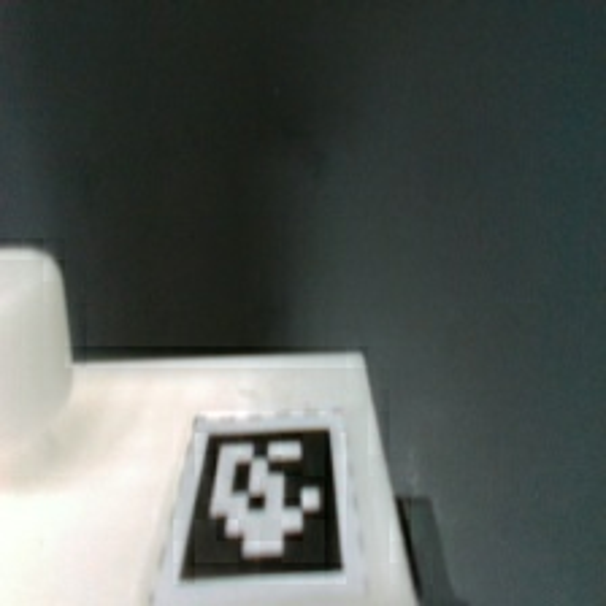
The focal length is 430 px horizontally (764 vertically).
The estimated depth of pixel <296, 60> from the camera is 0.124 m.
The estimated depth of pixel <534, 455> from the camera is 0.154 m.
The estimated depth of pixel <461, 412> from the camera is 0.148 m.
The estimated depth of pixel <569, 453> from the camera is 0.154 m.
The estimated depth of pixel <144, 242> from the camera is 0.130 m.
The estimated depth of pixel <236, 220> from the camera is 0.131 m.
